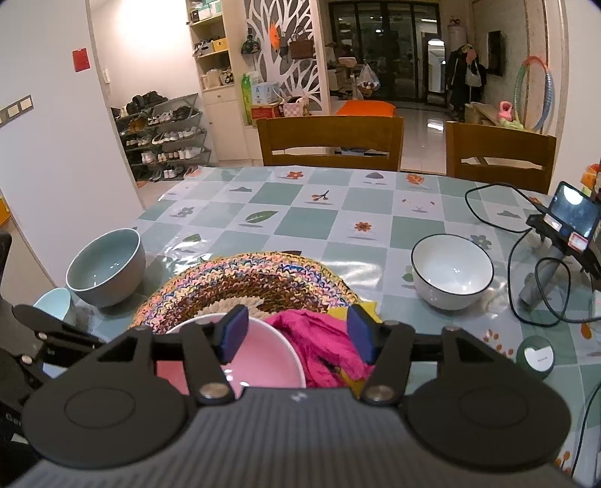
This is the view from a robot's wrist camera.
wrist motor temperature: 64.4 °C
Which sits in front relative to the camera, the point at 260,64 or the point at 130,209? Answer: the point at 130,209
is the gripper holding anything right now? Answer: no, its fingers are open and it doesn't look like it's holding anything.
I'm checking: the grey-green bowl at pixel 107,267 further than 90cm from the camera? Answer yes or no. Answer: no
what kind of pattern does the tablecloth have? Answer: it has a checkered pattern with little leaves and flowers printed on it.
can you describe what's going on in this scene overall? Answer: a black gripper is reaching over a dining table that has several bowls, a colorful woven mat and some bright cloth on it. two wooden chairs are on the far side, and behind them you can see a shoe rack, shelves and a hallway with dark-framed glass doors.
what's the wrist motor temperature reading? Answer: the wrist motor is reading 64.4 °C.
